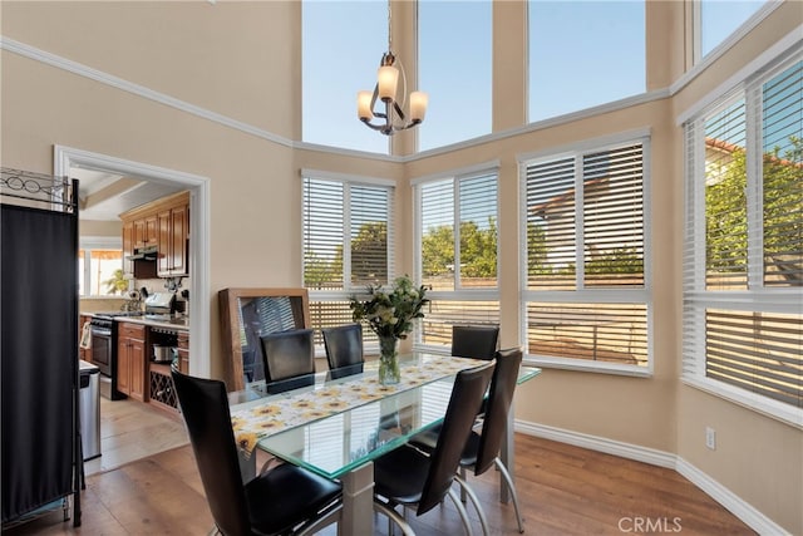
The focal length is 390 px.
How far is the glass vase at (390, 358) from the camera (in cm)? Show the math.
Edges: (389, 336), (389, 385)
True span ≈ 30.0 cm
Span in the image = 385 − 336 = 49 px
Distance = focal length × true span ÷ span in the image = 390 × 30.0 ÷ 49 = 238.8 cm
